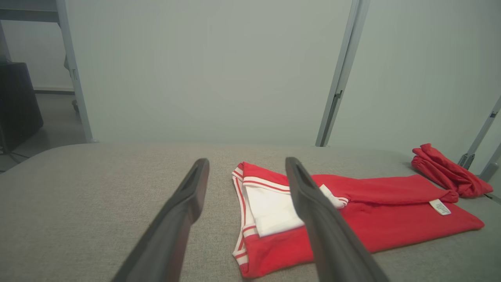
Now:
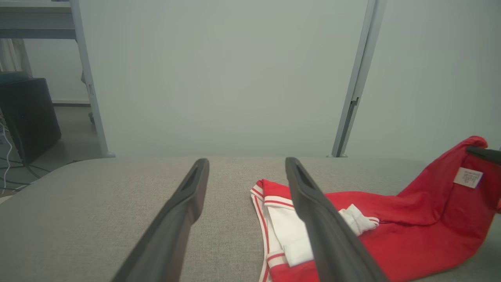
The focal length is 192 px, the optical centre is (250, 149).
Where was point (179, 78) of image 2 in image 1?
[165, 65]
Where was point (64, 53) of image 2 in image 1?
[46, 37]
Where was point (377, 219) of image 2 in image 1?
[346, 199]
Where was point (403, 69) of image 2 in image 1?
[385, 63]
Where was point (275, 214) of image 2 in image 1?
[252, 192]
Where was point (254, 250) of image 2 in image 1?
[232, 225]
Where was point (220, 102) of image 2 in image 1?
[208, 91]
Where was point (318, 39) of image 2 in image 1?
[305, 31]
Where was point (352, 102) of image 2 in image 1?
[336, 94]
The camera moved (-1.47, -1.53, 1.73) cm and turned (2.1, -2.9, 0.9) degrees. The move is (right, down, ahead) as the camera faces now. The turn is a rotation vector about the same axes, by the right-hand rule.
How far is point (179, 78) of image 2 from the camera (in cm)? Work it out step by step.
Match in image 1: (165, 65)
Lens distortion: small
Corrected for the turn = (165, 65) rotated by (-2.1, 2.9, -0.9) degrees = (176, 76)
Parallax in x = 176 − 179 = -3 px, too small to triangulate
Depth ≈ 65.8 cm
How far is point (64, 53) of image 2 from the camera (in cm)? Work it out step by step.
Match in image 1: (46, 37)
Lens distortion: too large to triangulate
Depth ≈ 226.9 cm
